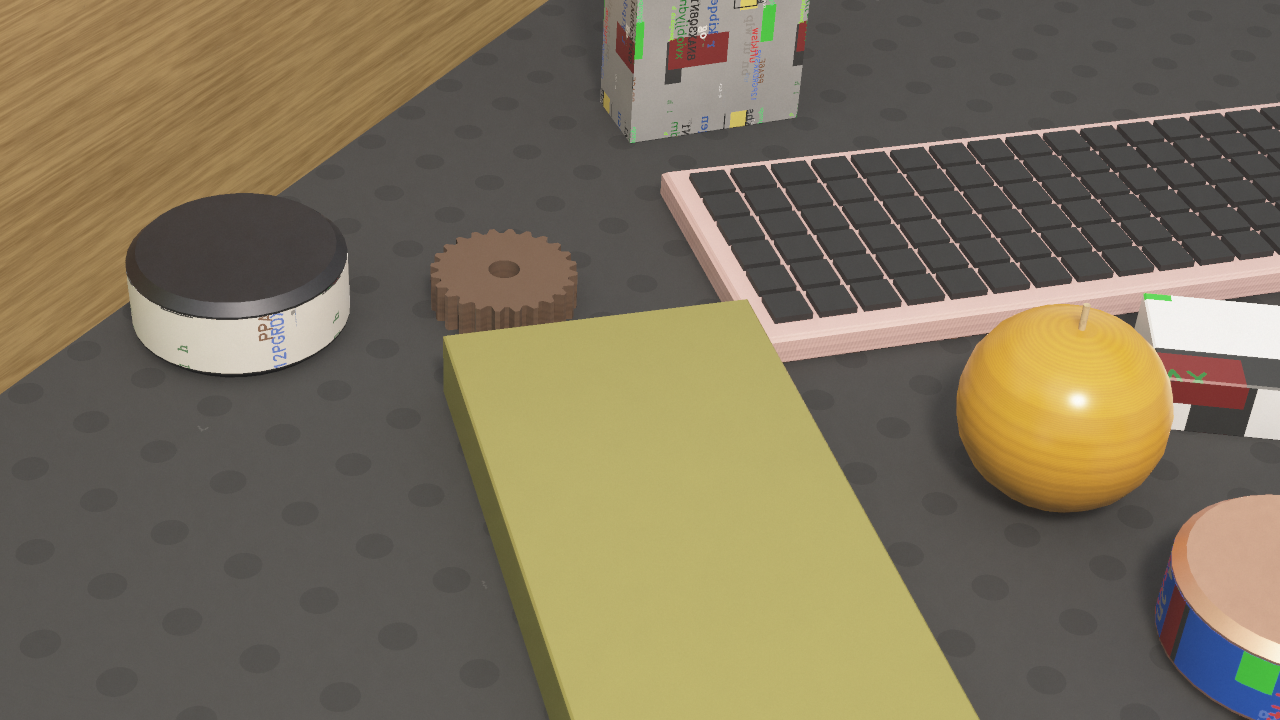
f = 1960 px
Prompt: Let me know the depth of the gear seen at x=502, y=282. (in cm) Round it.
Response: Around 78 centimeters.

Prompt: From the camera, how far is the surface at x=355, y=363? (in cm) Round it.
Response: Around 76 centimeters.

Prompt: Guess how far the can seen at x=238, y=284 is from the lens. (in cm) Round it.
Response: Around 74 centimeters.

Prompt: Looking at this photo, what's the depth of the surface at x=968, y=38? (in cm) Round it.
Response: Around 101 centimeters.

